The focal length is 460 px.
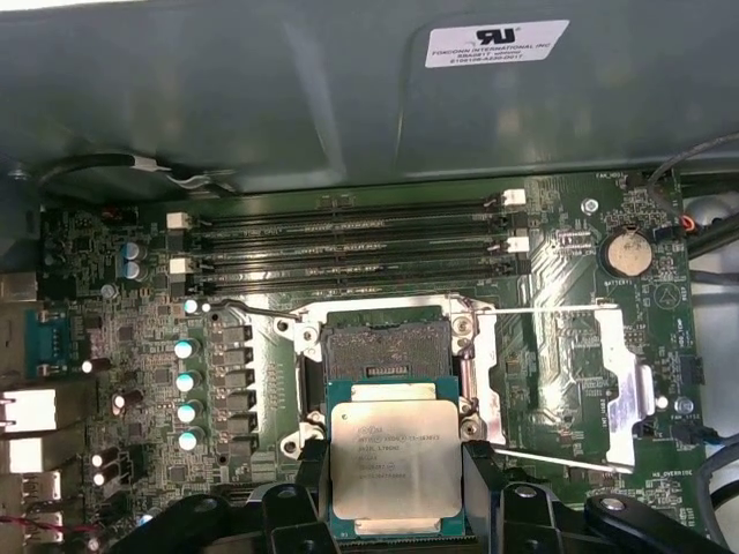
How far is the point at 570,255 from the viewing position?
0.212 meters

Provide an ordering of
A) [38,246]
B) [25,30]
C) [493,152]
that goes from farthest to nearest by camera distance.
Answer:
[38,246]
[493,152]
[25,30]

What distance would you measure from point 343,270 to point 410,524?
0.355 feet

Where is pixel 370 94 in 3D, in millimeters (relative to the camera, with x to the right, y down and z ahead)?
(1, -52, 127)

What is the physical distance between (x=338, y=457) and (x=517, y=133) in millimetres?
130

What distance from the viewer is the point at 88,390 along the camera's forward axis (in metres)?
0.208

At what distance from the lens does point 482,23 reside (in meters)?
0.097

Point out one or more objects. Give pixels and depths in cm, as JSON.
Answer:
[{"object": "green motherboard", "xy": [140, 289], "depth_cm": 21.5}, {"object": "cpu cover", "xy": [627, 387], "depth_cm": 16.3}]

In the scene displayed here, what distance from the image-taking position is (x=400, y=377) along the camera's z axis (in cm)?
16.3

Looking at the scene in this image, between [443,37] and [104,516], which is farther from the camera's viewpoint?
[104,516]

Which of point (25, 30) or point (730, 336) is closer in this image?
point (25, 30)

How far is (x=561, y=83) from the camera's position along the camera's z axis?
127 millimetres

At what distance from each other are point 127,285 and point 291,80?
0.146m

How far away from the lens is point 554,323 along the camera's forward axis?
211 mm

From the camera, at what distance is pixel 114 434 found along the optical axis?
21.2 centimetres

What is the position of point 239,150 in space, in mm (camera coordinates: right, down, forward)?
(-47, -49, 169)

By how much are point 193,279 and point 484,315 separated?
0.131m

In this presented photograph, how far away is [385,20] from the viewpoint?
0.093m
